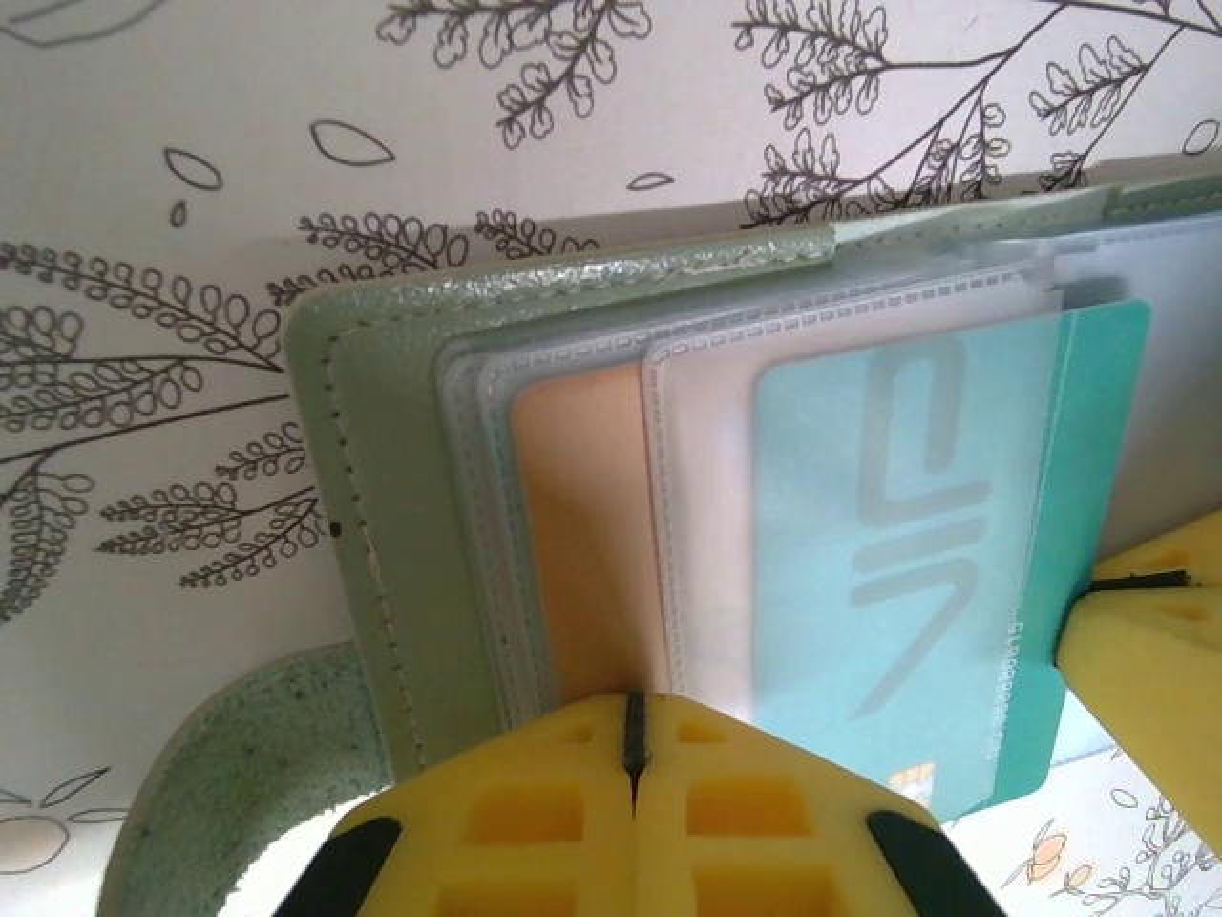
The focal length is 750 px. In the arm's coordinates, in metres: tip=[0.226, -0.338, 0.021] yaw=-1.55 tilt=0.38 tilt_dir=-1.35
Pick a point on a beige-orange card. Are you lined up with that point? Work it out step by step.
Beige-orange card: pixel (579, 425)
Going straight down, the gripper lands at: (609, 693)
Offset right in the image: about -0.005 m
Offset up in the image: about 0.042 m
Image right, in the arm's axes = (cos(yaw), sin(yaw)) = (cos(-1.55), sin(-1.55)) = (0.021, -1.000)
Image up, in the arm's axes = (-sin(yaw), cos(yaw)) = (1.000, 0.021)
Move = offset right * image right + offset up * image up = -0.005 * (0.021, -1.000) + 0.042 * (1.000, 0.021) = (0.042, 0.006) m
New position = tip + move = (0.226, -0.338) + (0.042, 0.006) = (0.268, -0.332) m
Length of the move = sqrt(0.042^2 + 0.006^2) = 0.042 m
Lined up (within 0.02 m)? 0.042 >= 0.02, so no
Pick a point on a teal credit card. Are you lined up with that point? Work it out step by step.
Teal credit card: pixel (936, 469)
Going straight down, the gripper lands at: (609, 693)
Offset right in the image: about 0.041 m
Offset up in the image: about 0.030 m
Image right, in the arm's axes = (cos(yaw), sin(yaw)) = (cos(-1.55), sin(-1.55)) = (0.021, -1.000)
Image up, in the arm's axes = (-sin(yaw), cos(yaw)) = (1.000, 0.021)
Move = offset right * image right + offset up * image up = 0.041 * (0.021, -1.000) + 0.030 * (1.000, 0.021) = (0.031, -0.040) m
New position = tip + move = (0.226, -0.338) + (0.031, -0.040) = (0.257, -0.378) m
Length of the move = sqrt(0.031^2 + (-0.040)^2) = 0.051 m
Lined up (within 0.02 m)? 0.051 >= 0.02, so no
